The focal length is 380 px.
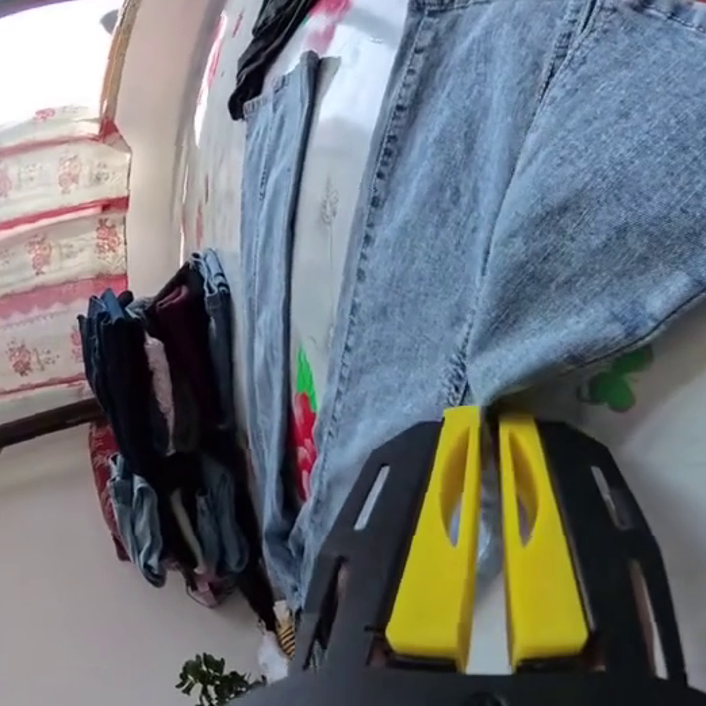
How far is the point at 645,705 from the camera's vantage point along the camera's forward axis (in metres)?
0.026

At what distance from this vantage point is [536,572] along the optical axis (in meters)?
0.057

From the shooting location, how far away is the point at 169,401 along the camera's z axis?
753 millimetres

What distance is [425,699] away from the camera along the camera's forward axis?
38mm

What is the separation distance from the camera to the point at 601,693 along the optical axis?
0.030 metres

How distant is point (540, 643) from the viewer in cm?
4.5

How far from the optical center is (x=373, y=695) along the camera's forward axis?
0.041 meters

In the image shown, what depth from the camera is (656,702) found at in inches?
0.98
